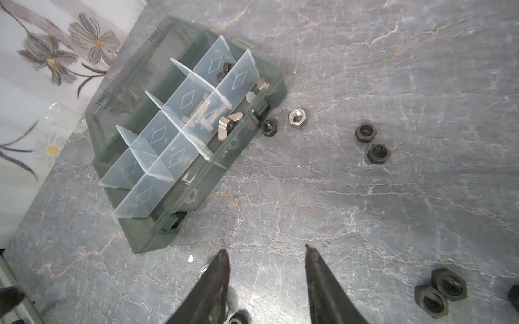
For the black nut seen at (x=449, y=284), give the up-or-down offset from the gripper's boresight in the wrist image. Use mm. Tell me briefly.
Should be 84mm down.

gripper to the silver nut seen at (x=298, y=119) move?? left right up down fwd back
Use mm. Use a full sentence.
The fingertips need to go 50mm to the right, 10mm up and 199mm forward.

Lateral shift needed to align the end effector with the black nut seen at (x=449, y=284)? Use mm. Tell me briefly.
Close to 166mm to the right.

Forward distance along the approach axis, fingertips to the black nut seen at (x=449, y=284)? Use mm. Tell me briefly.
35mm more.

